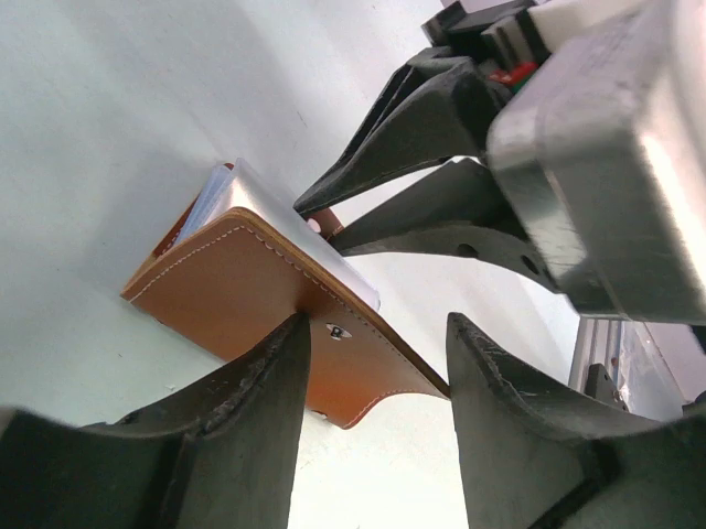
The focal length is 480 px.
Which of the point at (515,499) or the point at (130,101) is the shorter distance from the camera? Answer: The point at (515,499).
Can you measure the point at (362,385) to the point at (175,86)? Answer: About 149mm.
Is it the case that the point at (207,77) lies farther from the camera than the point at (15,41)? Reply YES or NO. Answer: YES.
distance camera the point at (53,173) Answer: About 162mm.
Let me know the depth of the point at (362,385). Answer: About 169mm.
